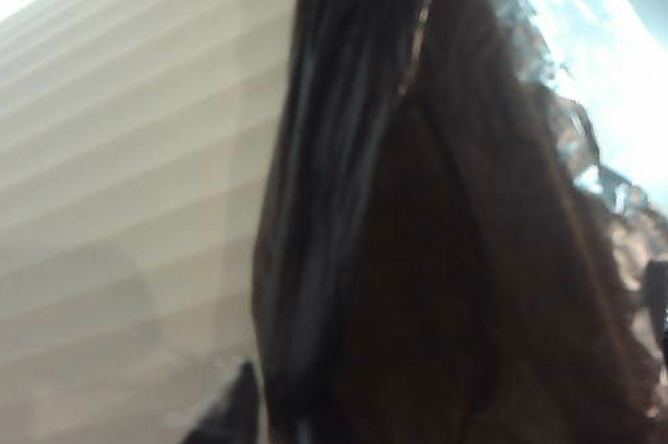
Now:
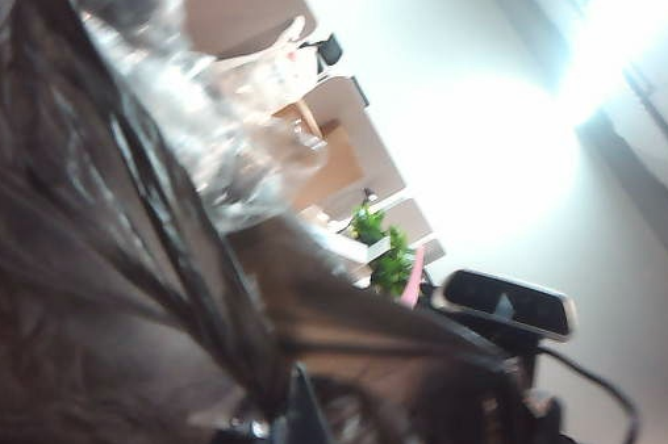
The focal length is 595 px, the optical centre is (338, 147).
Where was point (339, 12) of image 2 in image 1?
out of view
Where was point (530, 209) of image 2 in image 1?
[657, 184]
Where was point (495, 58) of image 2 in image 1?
[648, 15]
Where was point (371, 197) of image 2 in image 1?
hidden
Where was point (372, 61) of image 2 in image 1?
hidden
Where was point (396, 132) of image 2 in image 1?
hidden
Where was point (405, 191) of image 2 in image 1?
hidden
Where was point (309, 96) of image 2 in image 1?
hidden
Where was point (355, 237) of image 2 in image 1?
hidden
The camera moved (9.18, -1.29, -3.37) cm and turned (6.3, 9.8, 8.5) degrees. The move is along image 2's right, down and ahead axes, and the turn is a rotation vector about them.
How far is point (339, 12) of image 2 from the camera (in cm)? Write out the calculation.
Match in image 1: out of view, so can't triangulate
Depth by eye ~ 558.6 cm
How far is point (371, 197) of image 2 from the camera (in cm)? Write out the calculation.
Match in image 1: hidden, so can't triangulate
Depth by eye ~ 219.1 cm
